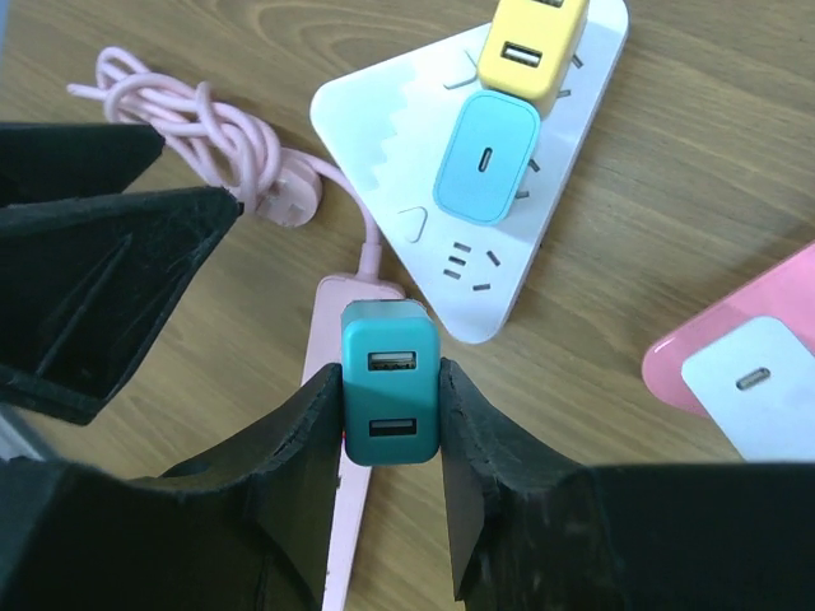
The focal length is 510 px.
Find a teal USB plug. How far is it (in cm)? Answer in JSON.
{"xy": [391, 344], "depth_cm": 12.9}
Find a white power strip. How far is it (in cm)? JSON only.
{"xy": [383, 117], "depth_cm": 21.5}
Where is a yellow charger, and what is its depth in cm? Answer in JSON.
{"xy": [532, 37], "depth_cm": 15.4}
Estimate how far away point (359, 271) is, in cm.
25.3
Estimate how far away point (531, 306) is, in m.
0.241
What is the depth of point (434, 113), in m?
0.209
